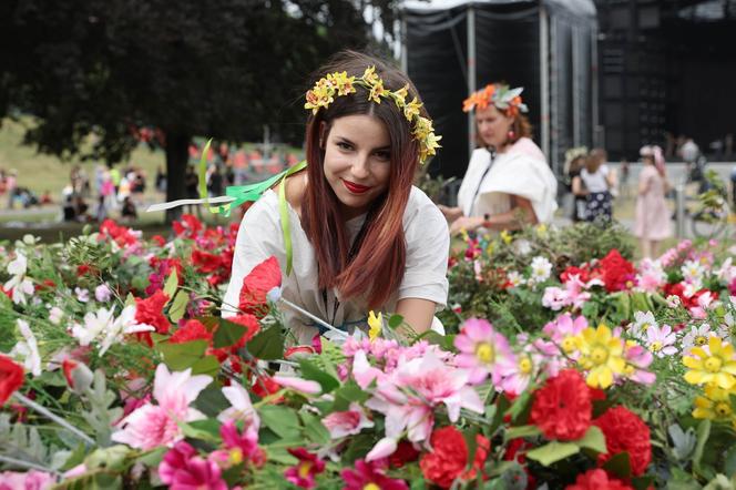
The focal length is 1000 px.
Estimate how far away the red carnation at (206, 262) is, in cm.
439.1
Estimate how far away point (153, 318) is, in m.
1.746
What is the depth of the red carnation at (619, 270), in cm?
445.7
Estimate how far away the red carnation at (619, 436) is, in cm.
135.1
